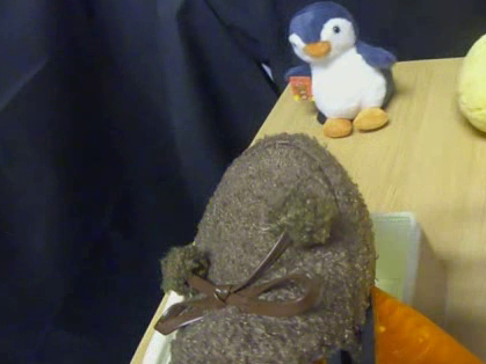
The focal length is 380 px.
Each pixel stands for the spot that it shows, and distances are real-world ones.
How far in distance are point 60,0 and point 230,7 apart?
432 mm

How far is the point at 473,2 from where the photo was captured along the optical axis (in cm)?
49.9

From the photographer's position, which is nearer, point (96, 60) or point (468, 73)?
point (468, 73)

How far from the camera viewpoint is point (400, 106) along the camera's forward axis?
564mm

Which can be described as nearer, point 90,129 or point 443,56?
point 443,56

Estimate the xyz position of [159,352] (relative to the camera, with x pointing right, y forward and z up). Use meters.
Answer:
(-0.088, 0.317, -0.180)

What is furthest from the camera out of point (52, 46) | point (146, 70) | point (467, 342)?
point (146, 70)

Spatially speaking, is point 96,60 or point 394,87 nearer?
point 394,87

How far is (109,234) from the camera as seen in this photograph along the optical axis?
892 mm

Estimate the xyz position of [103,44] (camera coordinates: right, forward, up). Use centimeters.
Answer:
(-36.0, 83.3, 35.7)

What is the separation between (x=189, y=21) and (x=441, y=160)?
730mm

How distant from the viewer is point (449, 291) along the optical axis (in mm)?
353

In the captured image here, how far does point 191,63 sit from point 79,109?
1.024 feet

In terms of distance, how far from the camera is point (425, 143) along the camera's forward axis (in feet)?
1.626

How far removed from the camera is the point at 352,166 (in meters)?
0.553

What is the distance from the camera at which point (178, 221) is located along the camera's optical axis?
1044 mm

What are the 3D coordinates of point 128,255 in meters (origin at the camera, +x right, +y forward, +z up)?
(-0.299, 0.928, -0.215)

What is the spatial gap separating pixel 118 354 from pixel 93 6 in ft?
3.202

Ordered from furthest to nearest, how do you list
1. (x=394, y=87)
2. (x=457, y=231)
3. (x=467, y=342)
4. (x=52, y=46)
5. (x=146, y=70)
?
(x=146, y=70) > (x=52, y=46) > (x=394, y=87) > (x=457, y=231) > (x=467, y=342)

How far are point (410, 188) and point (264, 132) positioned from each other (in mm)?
342

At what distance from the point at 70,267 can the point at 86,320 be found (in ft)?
0.525

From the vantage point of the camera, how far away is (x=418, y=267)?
9.41 inches

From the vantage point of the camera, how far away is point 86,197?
840mm
